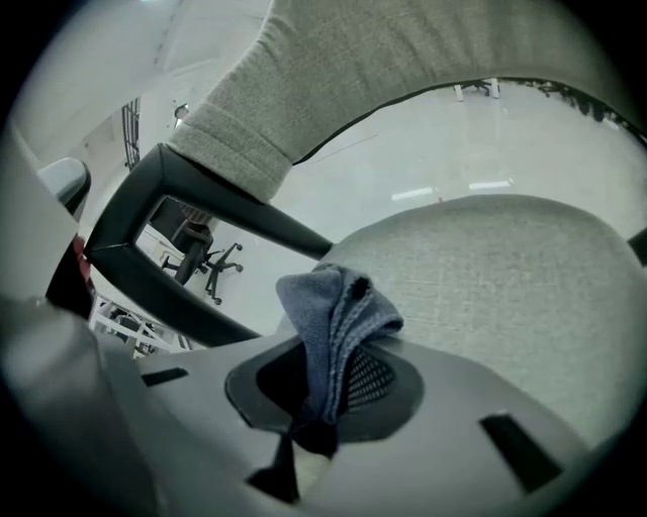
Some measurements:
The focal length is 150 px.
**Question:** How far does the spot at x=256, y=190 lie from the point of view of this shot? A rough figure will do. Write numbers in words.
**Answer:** One hundred thirty-four millimetres.

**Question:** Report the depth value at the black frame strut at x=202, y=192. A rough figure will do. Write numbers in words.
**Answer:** One hundred five millimetres.

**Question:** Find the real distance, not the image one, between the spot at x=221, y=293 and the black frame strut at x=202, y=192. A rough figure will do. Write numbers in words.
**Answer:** One thousand five hundred thirty-two millimetres.

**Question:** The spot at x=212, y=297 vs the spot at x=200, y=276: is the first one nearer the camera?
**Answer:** Yes.

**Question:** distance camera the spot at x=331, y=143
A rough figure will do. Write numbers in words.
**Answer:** One thousand eight hundred seven millimetres.

